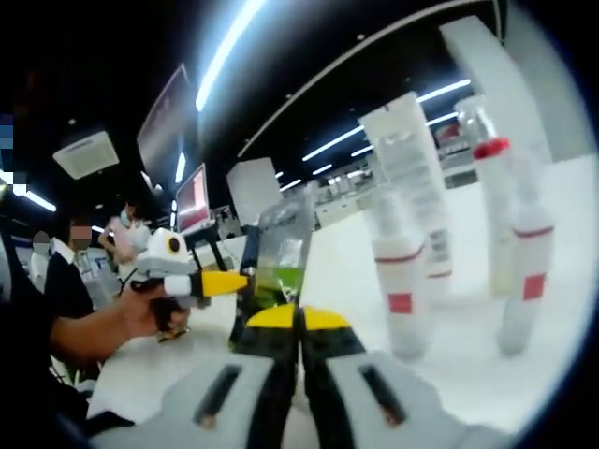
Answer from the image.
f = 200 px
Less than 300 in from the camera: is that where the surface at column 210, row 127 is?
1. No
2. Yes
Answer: 2. Yes
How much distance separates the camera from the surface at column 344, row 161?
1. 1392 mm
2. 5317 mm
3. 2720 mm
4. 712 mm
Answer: 2. 5317 mm
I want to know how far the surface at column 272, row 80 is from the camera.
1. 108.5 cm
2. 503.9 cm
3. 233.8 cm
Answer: 3. 233.8 cm
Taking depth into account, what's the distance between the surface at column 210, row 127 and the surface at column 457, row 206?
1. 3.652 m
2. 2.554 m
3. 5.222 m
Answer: 1. 3.652 m
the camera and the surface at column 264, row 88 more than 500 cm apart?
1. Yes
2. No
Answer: 2. No
